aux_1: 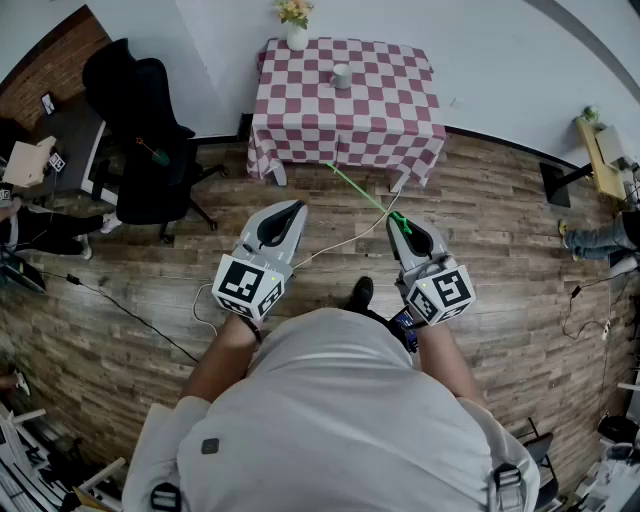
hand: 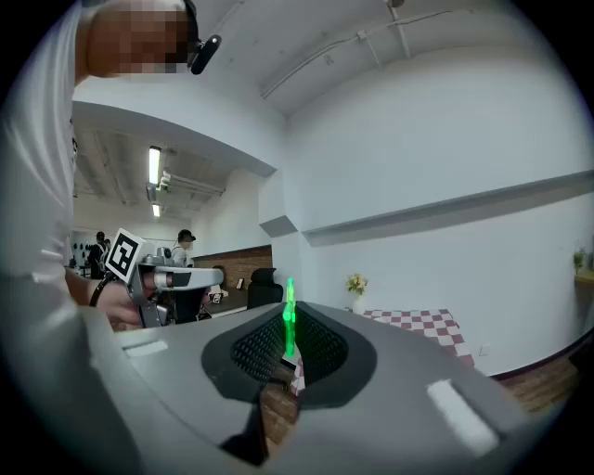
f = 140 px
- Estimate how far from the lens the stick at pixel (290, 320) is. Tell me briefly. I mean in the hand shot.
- About 9.4 centimetres.
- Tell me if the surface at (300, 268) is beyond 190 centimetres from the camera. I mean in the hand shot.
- No.
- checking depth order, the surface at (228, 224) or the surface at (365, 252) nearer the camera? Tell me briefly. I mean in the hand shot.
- The surface at (365, 252) is nearer.
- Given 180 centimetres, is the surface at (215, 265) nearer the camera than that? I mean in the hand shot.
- No.
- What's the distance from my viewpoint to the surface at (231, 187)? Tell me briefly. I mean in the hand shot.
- It's roughly 264.3 centimetres from the lens.
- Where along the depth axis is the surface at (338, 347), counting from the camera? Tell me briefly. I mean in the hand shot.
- Close to 6.0 centimetres.
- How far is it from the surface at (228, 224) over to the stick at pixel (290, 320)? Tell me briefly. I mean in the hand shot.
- Around 277.3 centimetres, point to point.
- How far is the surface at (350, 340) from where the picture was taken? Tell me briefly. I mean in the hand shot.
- Roughly 5.7 centimetres from the viewpoint.
